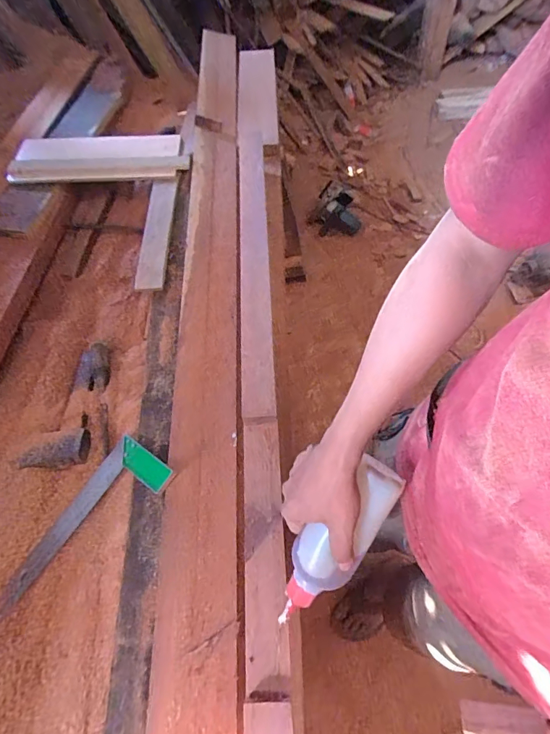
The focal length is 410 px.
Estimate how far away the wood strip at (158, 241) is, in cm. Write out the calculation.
Edges: (163, 180), (148, 290)
Physical span: about 23.1 cm
Span in pixels = sqrt((163 - 148)^2 + (290 - 180)^2) = 111 px
Distance from the camera = focal length * physical span / span in pixels = 410 * 23.1 / 111 = 85.3 cm
